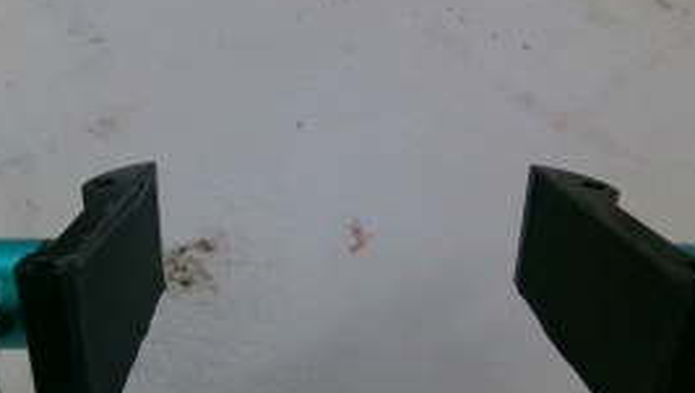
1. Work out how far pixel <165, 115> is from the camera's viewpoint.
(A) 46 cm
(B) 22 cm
(B)
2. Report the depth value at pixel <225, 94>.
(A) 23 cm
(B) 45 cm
(A)
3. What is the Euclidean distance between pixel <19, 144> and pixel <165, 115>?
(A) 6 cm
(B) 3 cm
(A)
